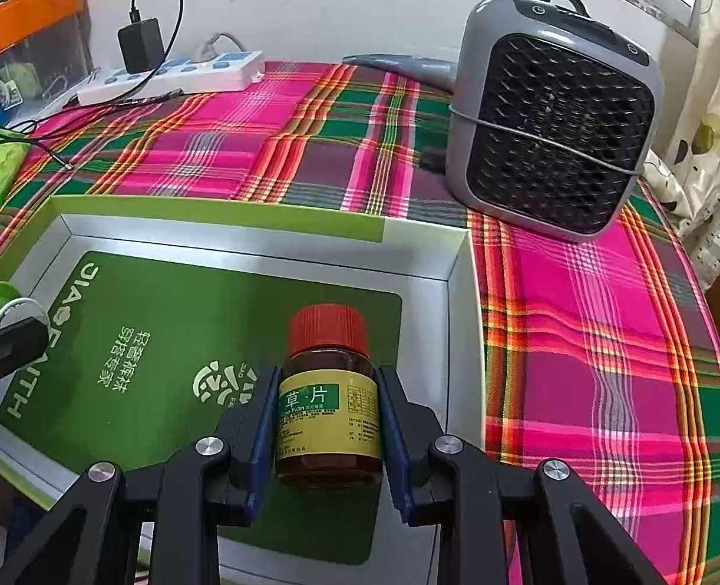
**From the camera, how far is the grey fan seen at (552, 125)? Roughly is fine.**
15 centimetres

**What distance separates the spot at (392, 480) from the camera? Roughly is fine.**
8 centimetres

**Figure out whether the spot at (125, 184) or the green card seen at (162, 337) is nearer the camera.**
the green card seen at (162, 337)

**How far away does the brown bottle seen at (327, 409) sit from the point where this was shot? Roughly is fine.**
9 centimetres

**Work out how far the spot at (425, 215) is from the camera's viewpoint. Roughly is fine.**
21 centimetres

**The spot at (454, 330) vs the spot at (427, 489): is the first one nearer the camera? Reply YES or NO.**
NO

